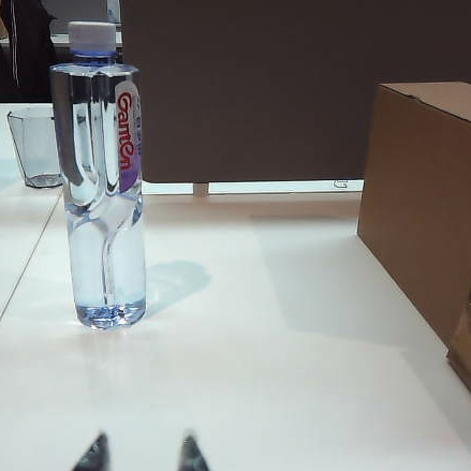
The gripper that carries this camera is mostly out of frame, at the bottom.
Along the tool axis, the bottle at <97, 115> sits beyond the tool tip by 27.5 centimeters.
The planar move that aligns the end effector with the bottle is 6.0 centimeters to the left and 0.3 centimeters up.
The lateral offset of the box at <443, 217> from the gripper fingertips is 20.7 centimeters to the right.
The forward offset of the box at <443, 217> from the gripper's fingertips along the tool axis is 29.7 centimeters.
